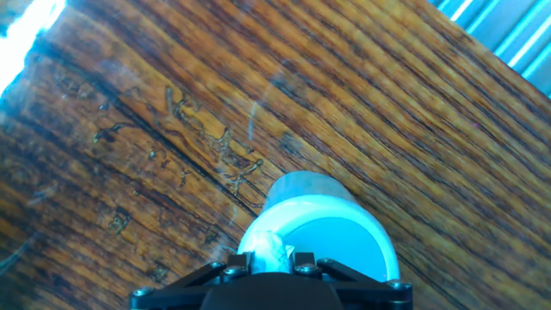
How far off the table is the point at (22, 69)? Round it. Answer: 0.00 m.
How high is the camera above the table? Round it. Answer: 0.43 m.
